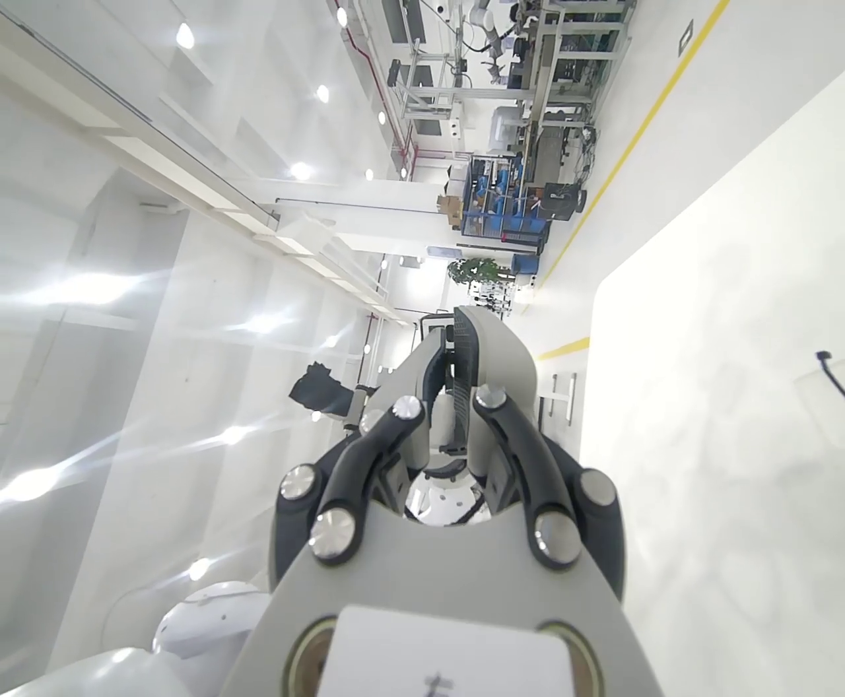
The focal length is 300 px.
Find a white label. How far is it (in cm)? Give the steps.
Pixel: (383, 652)
Edges: (329, 651), (568, 651)
Size in the image = 568 − 329 = 239 px
True size ≈ 3.7 cm
Distance from the camera = focal length × true size / size in the image = 300 × 3.7 / 239 = 4.6 cm
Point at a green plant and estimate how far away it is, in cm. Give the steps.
Pixel: (465, 269)
Edges: (447, 273), (499, 267)
Size in the image = √((499 − 447)² + (273 − 267)²) = 52 px
True size ≈ 105.2 cm
Distance from the camera = focal length × true size / size in the image = 300 × 105.2 / 52 = 606.9 cm
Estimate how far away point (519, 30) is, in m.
3.35
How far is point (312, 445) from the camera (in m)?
6.74
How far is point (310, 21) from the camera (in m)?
5.22
